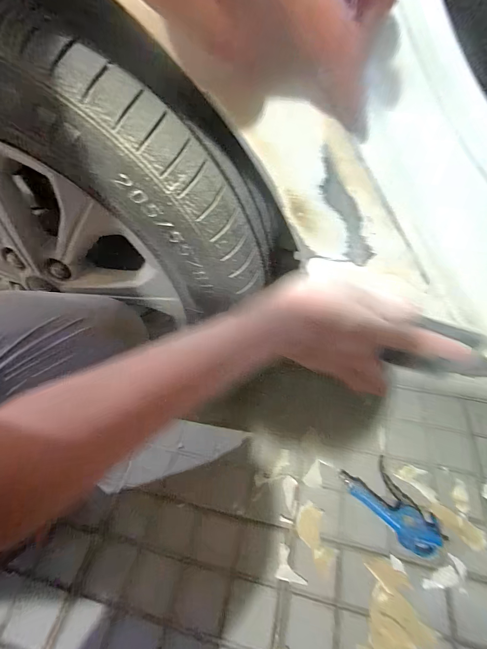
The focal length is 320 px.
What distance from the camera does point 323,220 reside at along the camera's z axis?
230mm

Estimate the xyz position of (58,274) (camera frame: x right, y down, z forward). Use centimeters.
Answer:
(-24.5, -6.7, 42.6)

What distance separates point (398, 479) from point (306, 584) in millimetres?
220

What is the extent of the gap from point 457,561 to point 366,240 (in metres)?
0.521

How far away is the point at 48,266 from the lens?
0.417 metres

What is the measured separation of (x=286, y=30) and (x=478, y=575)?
25.96 inches

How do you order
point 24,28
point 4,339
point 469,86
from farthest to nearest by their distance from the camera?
point 4,339 → point 469,86 → point 24,28

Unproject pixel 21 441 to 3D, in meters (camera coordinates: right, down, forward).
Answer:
(-0.156, 0.082, 0.225)

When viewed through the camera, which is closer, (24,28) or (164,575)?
(24,28)

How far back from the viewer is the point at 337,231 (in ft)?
0.769

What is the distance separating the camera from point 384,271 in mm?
255

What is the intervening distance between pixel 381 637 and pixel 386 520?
13.7cm

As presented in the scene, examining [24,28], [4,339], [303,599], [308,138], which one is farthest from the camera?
[303,599]

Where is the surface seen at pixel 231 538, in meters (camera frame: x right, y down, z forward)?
(-0.018, 0.336, 0.504)

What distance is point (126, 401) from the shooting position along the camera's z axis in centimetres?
24.1

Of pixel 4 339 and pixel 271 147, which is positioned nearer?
pixel 271 147

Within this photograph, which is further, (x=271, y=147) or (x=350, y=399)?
(x=350, y=399)

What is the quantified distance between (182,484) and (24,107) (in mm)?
547

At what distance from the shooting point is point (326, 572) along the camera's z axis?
0.467 m

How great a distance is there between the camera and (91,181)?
0.281 m

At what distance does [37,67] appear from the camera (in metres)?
0.233

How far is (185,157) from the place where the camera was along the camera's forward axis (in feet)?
0.909

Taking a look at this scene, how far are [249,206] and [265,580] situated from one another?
1.683 ft
